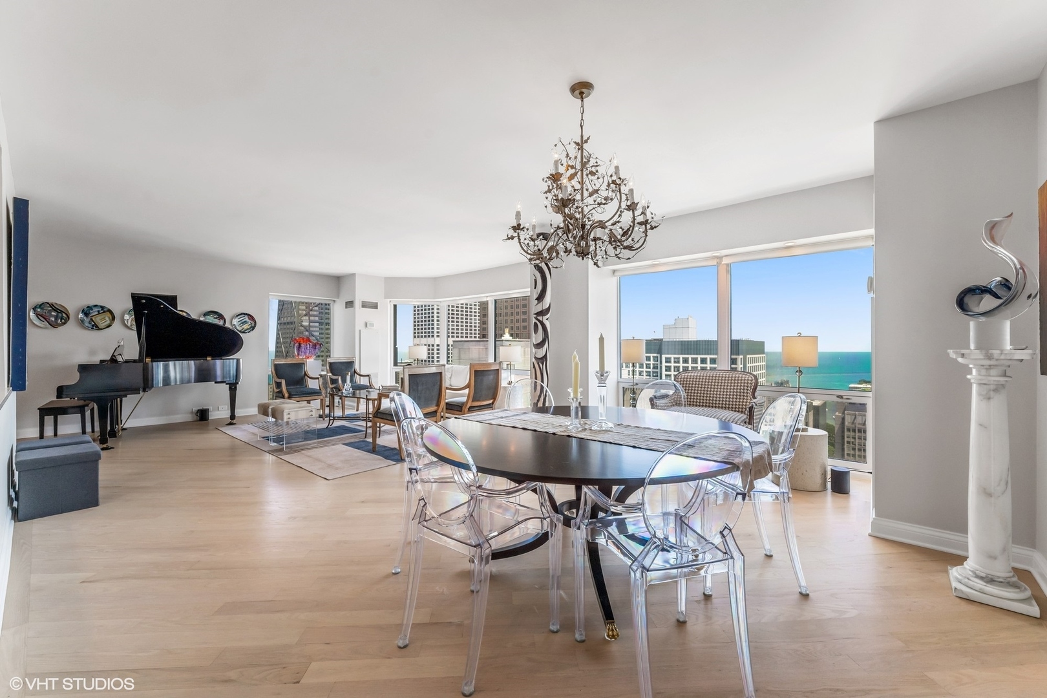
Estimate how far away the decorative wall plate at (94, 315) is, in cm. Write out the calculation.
Endpoints: (78, 317), (115, 317)
Actual span ≈ 53.5 cm
Span in pixels = 115 - 78 = 37 px
Focal length ≈ 410 px
Depth = focal length · actual span / span in pixels = 410 · 53.5 / 37 = 592.8 cm
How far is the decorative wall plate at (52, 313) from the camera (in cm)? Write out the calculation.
Endpoints: (29, 313), (70, 316)
Actual span ≈ 55.6 cm
Span in pixels = √((70 - 29)² + (316 - 313)²) = 41 px
Depth = focal length · actual span / span in pixels = 410 · 55.6 / 41 = 556.0 cm
